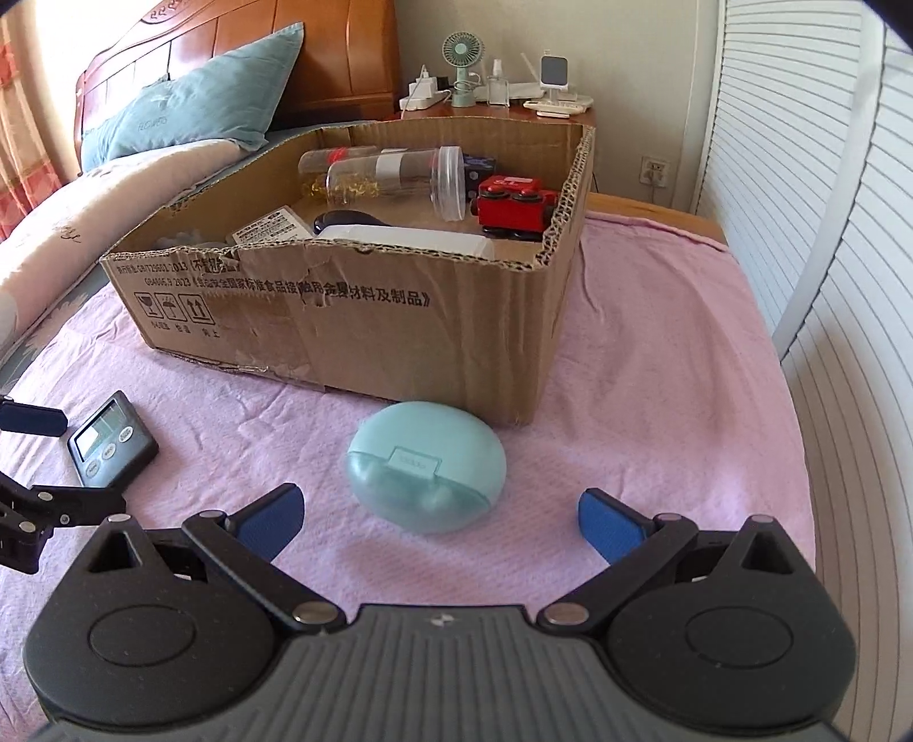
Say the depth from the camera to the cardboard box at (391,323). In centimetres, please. 14.8 centimetres from the camera.
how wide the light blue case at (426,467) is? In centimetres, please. I'd say 5.8 centimetres.
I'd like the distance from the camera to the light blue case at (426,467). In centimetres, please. Around 14.4 centimetres.
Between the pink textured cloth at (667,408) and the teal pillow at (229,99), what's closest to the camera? The pink textured cloth is nearer the lens.
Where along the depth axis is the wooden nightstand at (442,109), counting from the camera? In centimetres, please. The depth is 88.0 centimetres.
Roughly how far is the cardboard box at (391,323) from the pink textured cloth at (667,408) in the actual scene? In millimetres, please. It comes to 129 millimetres.
